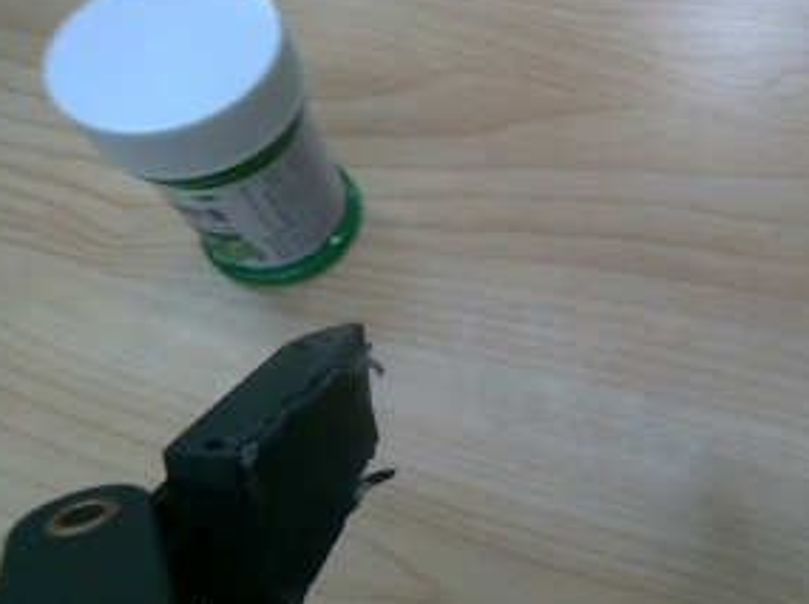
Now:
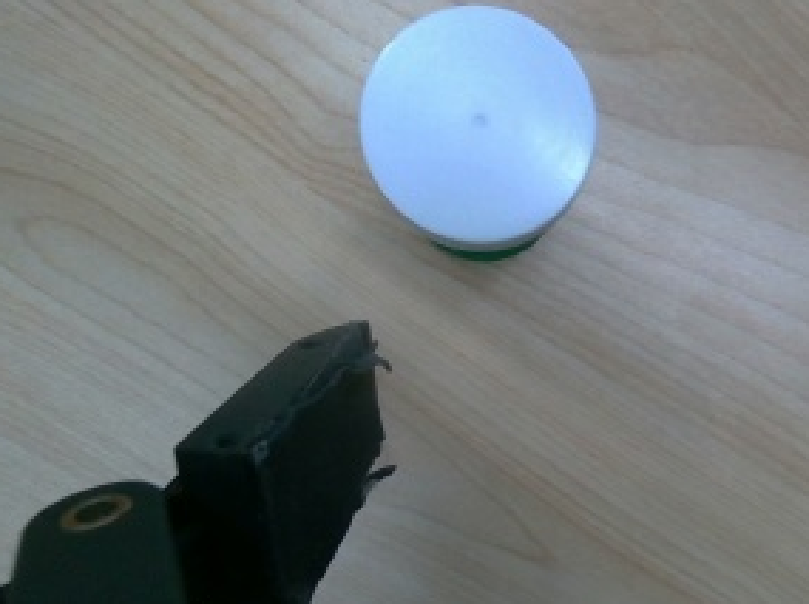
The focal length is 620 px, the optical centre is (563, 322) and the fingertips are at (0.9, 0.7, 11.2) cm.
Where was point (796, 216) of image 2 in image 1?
[602, 158]
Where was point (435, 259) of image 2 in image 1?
[241, 297]
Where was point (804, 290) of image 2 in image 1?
[639, 214]
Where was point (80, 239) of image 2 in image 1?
out of view
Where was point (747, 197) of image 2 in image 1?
[547, 157]
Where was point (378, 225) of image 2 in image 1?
[181, 283]
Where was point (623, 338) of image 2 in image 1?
[472, 315]
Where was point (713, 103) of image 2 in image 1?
[487, 100]
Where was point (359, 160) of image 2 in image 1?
[158, 235]
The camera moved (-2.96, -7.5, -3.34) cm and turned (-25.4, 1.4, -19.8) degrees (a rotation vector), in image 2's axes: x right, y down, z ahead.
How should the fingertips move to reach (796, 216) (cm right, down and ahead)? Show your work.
In image 1: (602, 158)
Lens distortion: small
Without the rotation = (602, 158) rotated by (25.4, -1.4, 19.8) degrees = (717, -165)
Parallax in y = -165 − 216 = -381 px
Pixels from centre = -165 − 322 = -487 px
Depth = (focal length × move down − pixels from centre × move ahead) / parallax = (620 × (-7.5) − (-487) × (-3.34)) / (-381) = (-4650 − 1626.58) / (-381) = -6276.58 / (-381) = 16.5 cm
Right of the camera = (x − centre x) × depth / focal length = (796 − 563) × 16.5 / 620 = 6.2 cm
Down from the camera = (y − centre y) × depth / focal length = (216 − 322) × 16.5 / 620 = -2.8 cm
From the fingertips = (right, down, depth) − fingertips = (6.2, -2.8, 16.5) − (0.9, 0.7, 11.2) = (5.3, -3.5, 5.3) cm
Between the fingers? no
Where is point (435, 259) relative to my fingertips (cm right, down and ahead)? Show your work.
In image 1: (241, 297)
Lens distortion: small
Without the rotation = (241, 297) rotated by (25.4, -1.4, 19.8) degrees = (249, -142)
Parallax in y = -142 − 259 = -401 px
Pixels from centre = -142 − 322 = -464 px
Depth = (focal length × move down − pixels from centre × move ahead) / parallax = (620 × (-7.5) − (-464) × (-3.34)) / (-401) = (-4650 − 1549.76) / (-401) = -6199.76 / (-401) = 15.5 cm
Right of the camera = (x − centre x) × depth / focal length = (435 − 563) × 15.5 / 620 = -3.2 cm
Down from the camera = (y − centre y) × depth / focal length = (259 − 322) × 15.5 / 620 = -1.6 cm
From the fingertips = (right, down, depth) − fingertips = (-3.2, -1.6, 15.5) − (0.9, 0.7, 11.2) = (-4.1, -2.3, 4.3) cm
Between the fingers? no
